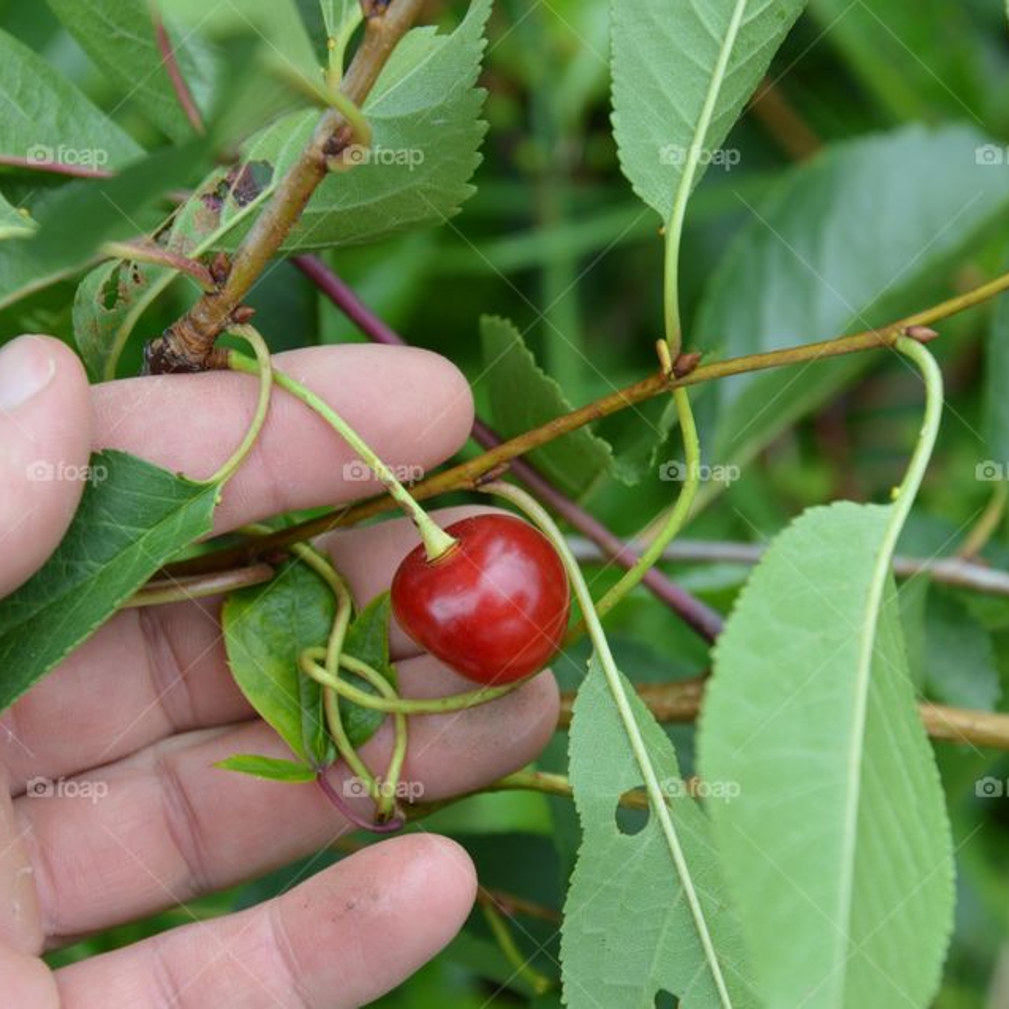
(1) Not the length, the width: how wide is the red cherry?
A. 2.6 inches
B. 0.8 inches
C. 1.4 inches
D. 4.9 inches
Solution: B
